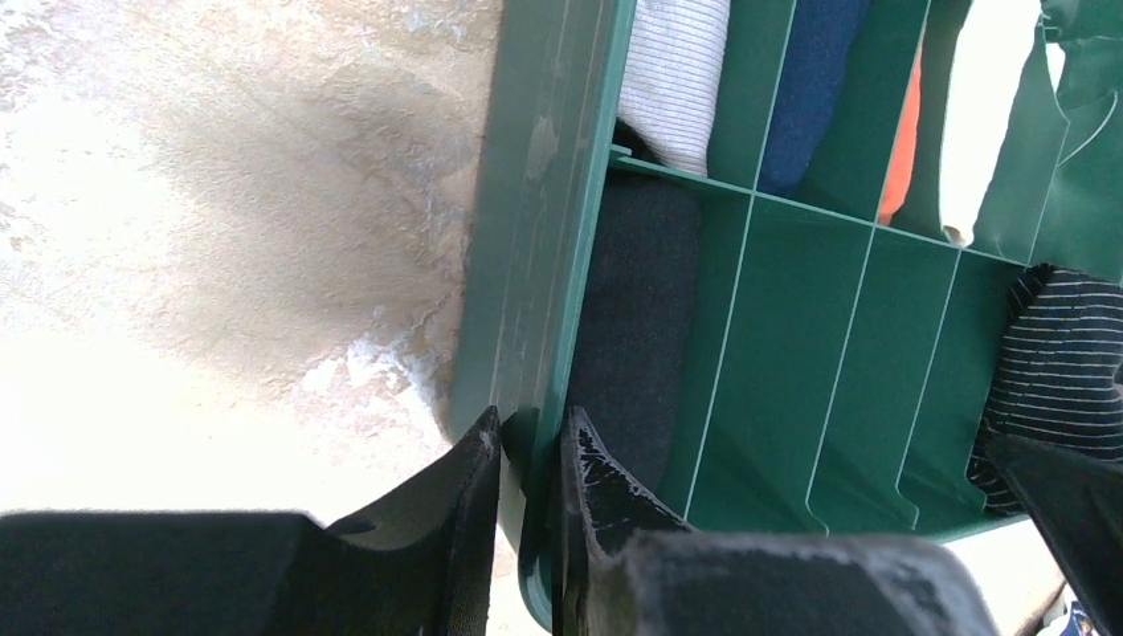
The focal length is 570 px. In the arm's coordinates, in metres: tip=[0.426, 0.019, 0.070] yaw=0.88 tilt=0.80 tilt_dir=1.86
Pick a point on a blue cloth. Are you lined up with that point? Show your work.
Blue cloth: at (808, 96)
Spot straight below the gripper: (476, 375)
Gap right in the image ≈ 0.092 m
Gap up in the image ≈ 0.089 m
Image right, in the arm's axes = (cos(yaw), sin(yaw)) = (cos(0.88), sin(0.88)) = (0.637, 0.771)
Image up, in the arm's axes = (-sin(yaw), cos(yaw)) = (-0.771, 0.637)
Move = gap right * image right + gap up * image up = 0.092 * (0.637, 0.771) + 0.089 * (-0.771, 0.637) = (-0.010, 0.128) m
Goal = tip + move = (0.426, 0.019) + (-0.010, 0.128) = (0.416, 0.147) m
Distance to move = sqrt((-0.010)^2 + 0.128^2) = 0.128 m
Lined up (within 0.02 m)? 0.128 >= 0.02, so no
